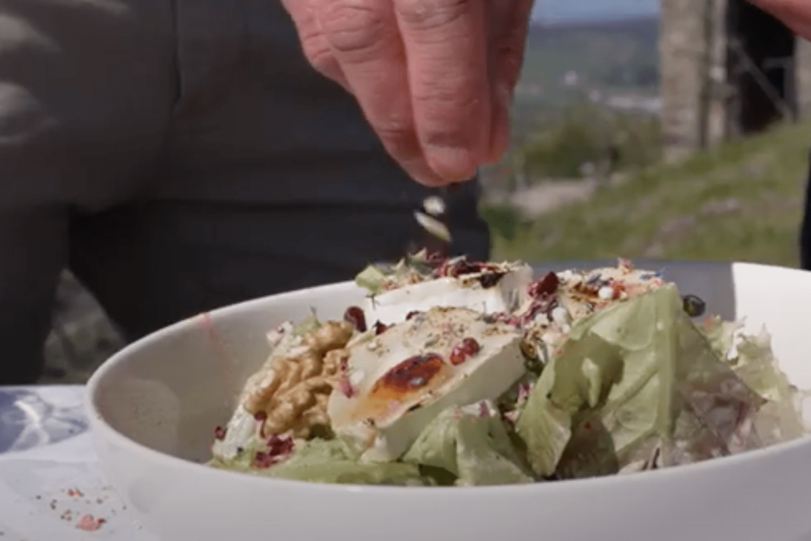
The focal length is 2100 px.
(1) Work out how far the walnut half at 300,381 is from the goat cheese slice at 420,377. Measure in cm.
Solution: 6.3
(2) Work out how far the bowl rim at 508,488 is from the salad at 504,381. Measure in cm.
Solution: 8.2
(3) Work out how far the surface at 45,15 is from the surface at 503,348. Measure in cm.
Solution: 40.6
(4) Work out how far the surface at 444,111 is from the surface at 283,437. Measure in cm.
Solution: 12.3
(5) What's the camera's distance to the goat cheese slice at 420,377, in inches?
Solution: 21.7
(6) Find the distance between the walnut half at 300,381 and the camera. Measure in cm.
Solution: 60.3
